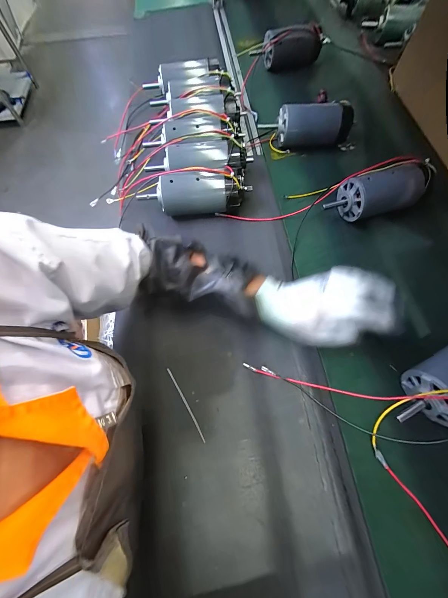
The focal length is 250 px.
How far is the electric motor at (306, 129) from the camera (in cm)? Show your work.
Opposite edges: (259, 127), (353, 123)
Actual size ≈ 22.0 cm
Apparent size = √((353 − 259)² + (127 − 123)²) = 94 px
Distance from the camera = focal length × actual size / apparent size = 250 × 22.0 / 94 = 58.5 cm
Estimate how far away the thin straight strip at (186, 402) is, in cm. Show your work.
Opposite edges: (167, 368), (205, 443)
Actual size ≈ 13.0 cm
Apparent size = √((205 − 167)² + (443 − 368)²) = 84 px
Distance from the camera = focal length × actual size / apparent size = 250 × 13.0 / 84 = 38.7 cm
